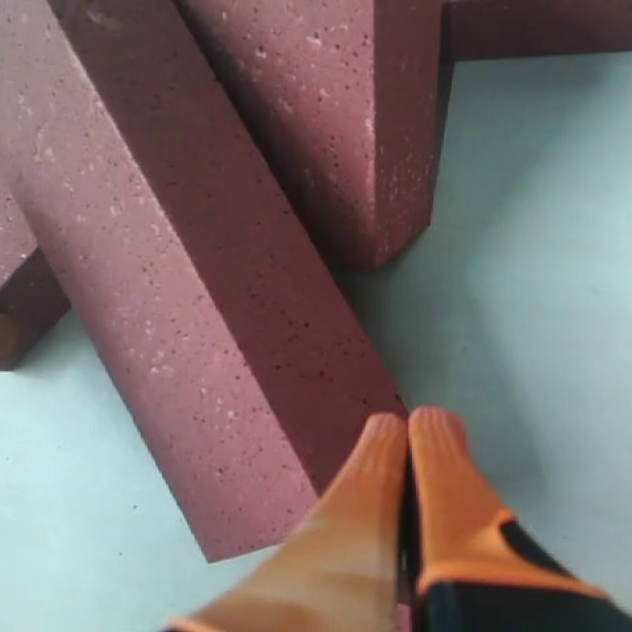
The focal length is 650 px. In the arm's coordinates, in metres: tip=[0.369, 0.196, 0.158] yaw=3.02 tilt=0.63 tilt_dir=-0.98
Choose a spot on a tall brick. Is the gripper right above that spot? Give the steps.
Tall brick: pixel (329, 82)
Spot straight below the gripper: (582, 405)
Gap right in the picture ≈ -0.075 m
Gap up in the picture ≈ 0.121 m
Picture right, in the arm's axes = (cos(yaw), sin(yaw)) = (cos(3.02), sin(3.02)) = (-0.993, 0.121)
Picture up, in the arm's axes = (-sin(yaw), cos(yaw)) = (-0.121, -0.993)
Move = gap right × picture right + gap up × picture up = -0.075 × (-0.993, 0.121) + 0.121 × (-0.121, -0.993) = (0.060, -0.129) m
Target = tip + move = (0.369, 0.196) + (0.060, -0.129) = (0.429, 0.067) m
Distance to move = √(0.060² + (-0.129)²) = 0.142 m
Lined up (within 0.02 m)? 0.142 ≥ 0.02, so no
